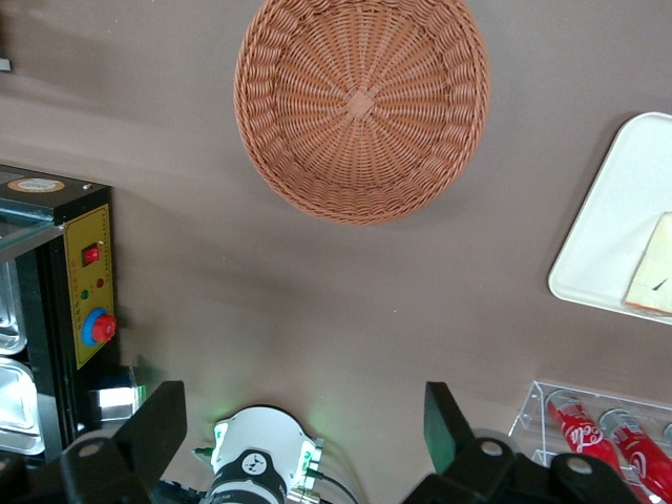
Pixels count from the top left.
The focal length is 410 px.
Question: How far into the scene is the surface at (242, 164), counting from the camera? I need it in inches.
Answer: 22.3 inches

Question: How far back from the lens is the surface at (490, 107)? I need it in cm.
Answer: 51.0 centimetres

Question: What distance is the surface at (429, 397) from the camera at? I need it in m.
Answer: 0.136 metres

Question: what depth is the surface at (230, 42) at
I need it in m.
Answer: 0.505 metres

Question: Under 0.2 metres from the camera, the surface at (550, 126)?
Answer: no

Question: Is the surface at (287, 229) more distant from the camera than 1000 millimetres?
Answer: no

